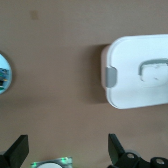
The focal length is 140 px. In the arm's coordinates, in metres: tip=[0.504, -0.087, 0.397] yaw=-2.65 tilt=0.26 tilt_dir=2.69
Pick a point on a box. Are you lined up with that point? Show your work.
Box: pixel (147, 72)
Going straight down, the gripper lands at: (59, 71)
Error right in the image ≈ 0.288 m
Error up in the image ≈ 0.013 m
Image right, in the arm's axes = (cos(yaw), sin(yaw)) = (cos(-2.65), sin(-2.65)) = (-0.882, -0.472)
Image up, in the arm's axes = (-sin(yaw), cos(yaw)) = (0.472, -0.882)
Move = error right * image right + error up * image up = 0.288 * (-0.882, -0.472) + 0.013 * (0.472, -0.882) = (-0.248, -0.147) m
New position = tip + move = (0.504, -0.087) + (-0.248, -0.147) = (0.256, -0.234) m
Distance to move = sqrt((-0.248)^2 + (-0.147)^2) = 0.288 m
Lined up (within 0.02 m)? 0.288 >= 0.02, so no
